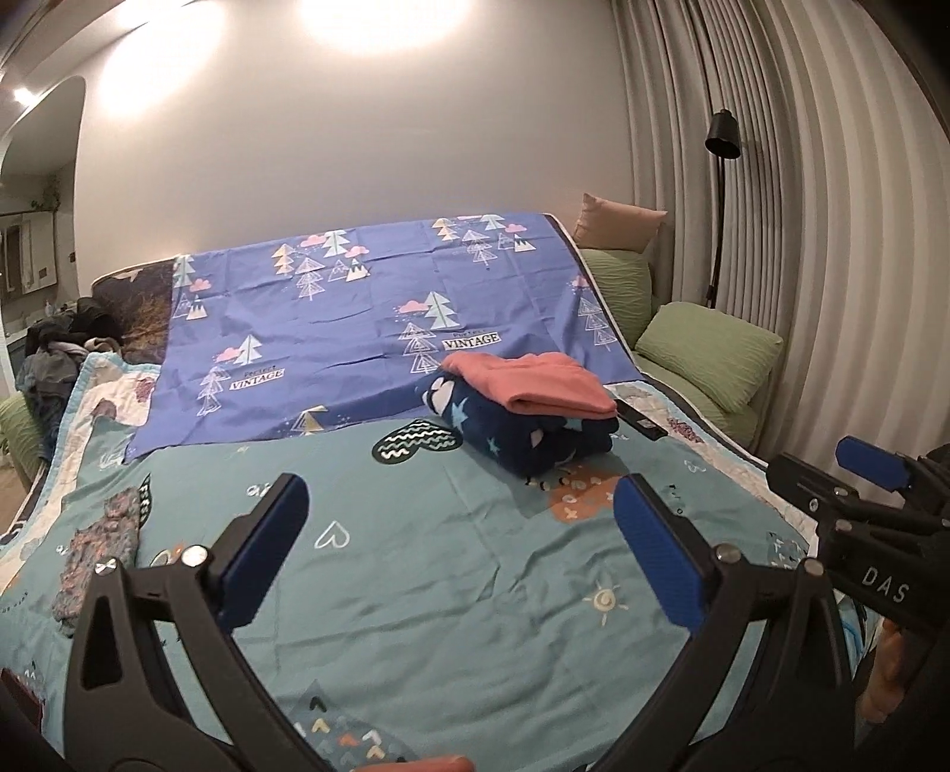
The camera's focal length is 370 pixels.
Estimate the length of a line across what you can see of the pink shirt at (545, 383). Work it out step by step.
Real span ≈ 21.3 cm
Endpoints: (463, 378), (604, 388)
Span in pixels = √((604 - 463)² + (388 - 378)²) = 141 px
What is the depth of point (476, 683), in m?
0.216
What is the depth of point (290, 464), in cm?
50.9
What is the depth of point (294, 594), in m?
0.293
